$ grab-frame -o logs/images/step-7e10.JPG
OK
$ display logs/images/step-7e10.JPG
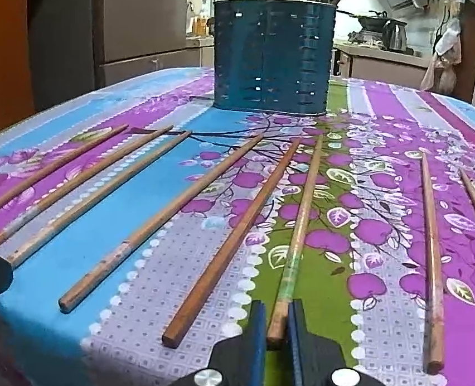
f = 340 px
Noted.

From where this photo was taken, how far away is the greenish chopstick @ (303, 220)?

7.5 inches

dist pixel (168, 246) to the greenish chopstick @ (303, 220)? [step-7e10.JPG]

3.0 inches

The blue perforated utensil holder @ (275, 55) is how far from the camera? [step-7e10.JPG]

15.1 inches

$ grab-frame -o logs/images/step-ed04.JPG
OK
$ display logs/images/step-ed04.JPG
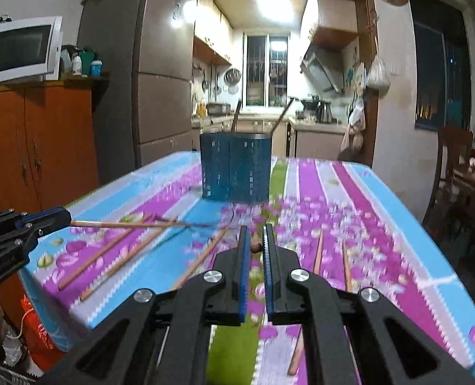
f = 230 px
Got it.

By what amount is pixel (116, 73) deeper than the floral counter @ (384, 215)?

20.5 inches

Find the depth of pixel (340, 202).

18.2 inches

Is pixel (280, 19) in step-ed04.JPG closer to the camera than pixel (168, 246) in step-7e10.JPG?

no

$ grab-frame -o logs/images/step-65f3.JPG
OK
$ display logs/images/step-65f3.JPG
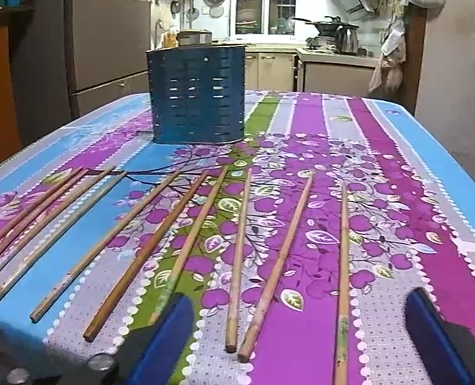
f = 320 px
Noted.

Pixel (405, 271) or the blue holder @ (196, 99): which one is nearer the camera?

pixel (405, 271)

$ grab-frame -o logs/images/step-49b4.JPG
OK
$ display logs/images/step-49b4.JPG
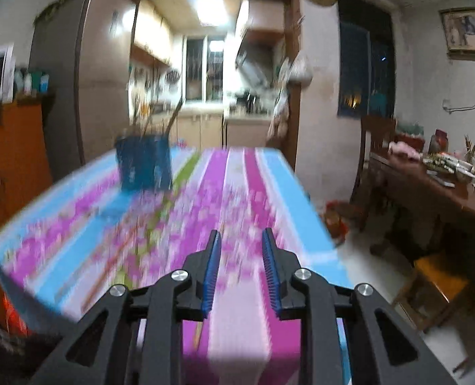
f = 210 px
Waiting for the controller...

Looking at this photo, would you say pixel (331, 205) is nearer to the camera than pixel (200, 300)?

no

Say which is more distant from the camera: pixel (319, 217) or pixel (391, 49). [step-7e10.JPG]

pixel (391, 49)

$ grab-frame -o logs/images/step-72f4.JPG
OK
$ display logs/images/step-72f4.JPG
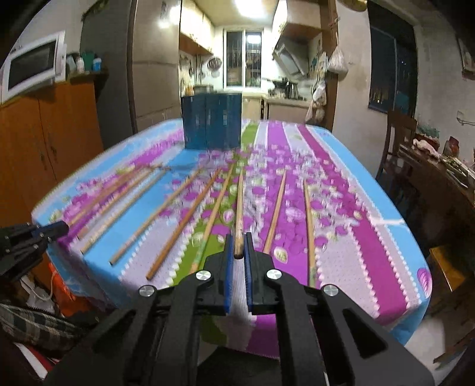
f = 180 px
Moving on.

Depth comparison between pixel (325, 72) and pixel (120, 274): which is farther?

pixel (325, 72)

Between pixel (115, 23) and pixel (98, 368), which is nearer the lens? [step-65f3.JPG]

pixel (98, 368)

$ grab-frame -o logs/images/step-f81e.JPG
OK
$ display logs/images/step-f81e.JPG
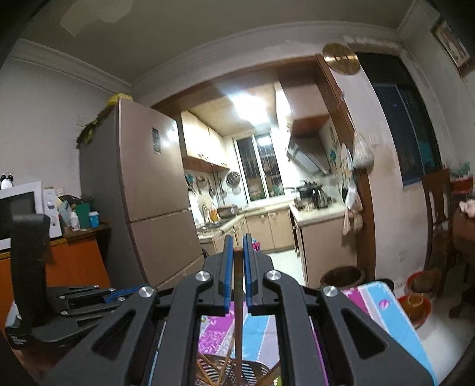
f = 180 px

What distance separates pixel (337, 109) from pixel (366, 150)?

16.7 inches

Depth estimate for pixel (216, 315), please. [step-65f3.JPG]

7.6 inches

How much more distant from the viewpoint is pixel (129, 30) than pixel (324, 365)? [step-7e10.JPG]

36.9 inches

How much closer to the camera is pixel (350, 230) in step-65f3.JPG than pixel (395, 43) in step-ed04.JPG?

31.6 inches

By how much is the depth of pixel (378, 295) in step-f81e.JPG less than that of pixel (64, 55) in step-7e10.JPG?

23.2 inches

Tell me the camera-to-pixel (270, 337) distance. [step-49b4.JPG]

7.0 inches

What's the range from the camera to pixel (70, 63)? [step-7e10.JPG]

38.4 inches

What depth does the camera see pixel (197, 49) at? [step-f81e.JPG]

51.7 inches

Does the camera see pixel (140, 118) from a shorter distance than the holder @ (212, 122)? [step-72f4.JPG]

no

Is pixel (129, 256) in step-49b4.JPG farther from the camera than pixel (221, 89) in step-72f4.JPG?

no

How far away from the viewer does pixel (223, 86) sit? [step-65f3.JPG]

16.8 inches

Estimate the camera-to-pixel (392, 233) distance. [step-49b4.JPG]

46.8 inches

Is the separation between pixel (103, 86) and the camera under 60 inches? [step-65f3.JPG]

yes

